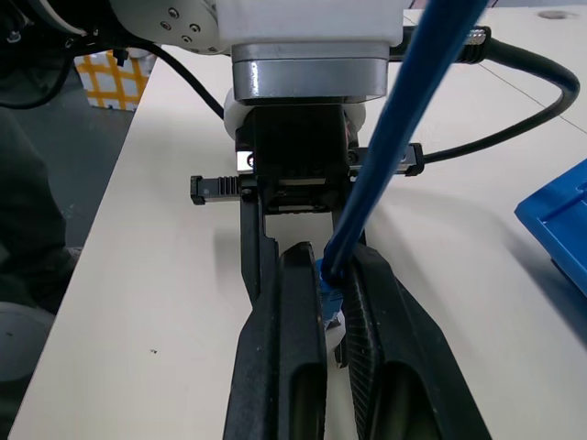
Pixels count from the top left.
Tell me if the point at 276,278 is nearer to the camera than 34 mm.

no

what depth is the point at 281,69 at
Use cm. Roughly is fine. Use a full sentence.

The range from the camera to the point at 281,69 is 9 cm.

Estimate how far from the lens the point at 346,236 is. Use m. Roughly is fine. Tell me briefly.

The depth of the point at 346,236 is 0.07 m.

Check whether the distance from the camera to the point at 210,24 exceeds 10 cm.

yes

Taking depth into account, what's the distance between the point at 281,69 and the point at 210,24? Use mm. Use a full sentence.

The segment joining the point at 281,69 and the point at 210,24 has a length of 112 mm.

